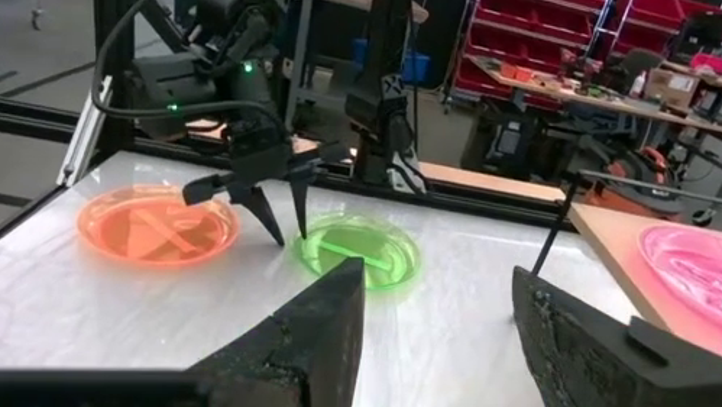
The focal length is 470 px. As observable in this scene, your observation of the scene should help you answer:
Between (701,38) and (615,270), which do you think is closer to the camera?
(615,270)

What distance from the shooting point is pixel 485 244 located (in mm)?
628

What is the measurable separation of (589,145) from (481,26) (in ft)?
4.081

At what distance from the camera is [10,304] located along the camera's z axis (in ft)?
1.280

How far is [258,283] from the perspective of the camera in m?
0.473

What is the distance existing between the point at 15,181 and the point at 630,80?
3.648 metres

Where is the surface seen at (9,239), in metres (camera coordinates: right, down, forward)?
(-0.330, 0.034, 0.457)

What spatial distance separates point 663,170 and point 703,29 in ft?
6.898

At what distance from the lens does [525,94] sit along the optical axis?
307.1 centimetres

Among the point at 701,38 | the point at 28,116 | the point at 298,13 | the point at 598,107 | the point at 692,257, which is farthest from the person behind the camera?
the point at 701,38

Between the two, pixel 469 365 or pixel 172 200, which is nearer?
pixel 469 365

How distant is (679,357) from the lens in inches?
2.35

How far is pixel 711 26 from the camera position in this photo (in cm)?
341.9

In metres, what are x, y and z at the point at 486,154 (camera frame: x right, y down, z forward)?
(0.785, -0.306, 2.867)

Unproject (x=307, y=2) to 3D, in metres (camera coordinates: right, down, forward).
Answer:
(-0.278, -1.060, 2.460)

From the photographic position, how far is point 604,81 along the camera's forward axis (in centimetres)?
317.4

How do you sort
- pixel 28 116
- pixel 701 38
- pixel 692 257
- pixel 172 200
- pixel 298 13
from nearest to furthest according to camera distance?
pixel 692 257
pixel 172 200
pixel 28 116
pixel 298 13
pixel 701 38

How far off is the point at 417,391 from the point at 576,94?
2894mm

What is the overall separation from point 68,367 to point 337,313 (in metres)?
0.363

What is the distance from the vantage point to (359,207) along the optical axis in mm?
649

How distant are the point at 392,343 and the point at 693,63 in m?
3.997

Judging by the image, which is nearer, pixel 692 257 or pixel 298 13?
pixel 692 257

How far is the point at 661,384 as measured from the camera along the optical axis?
5.4 cm
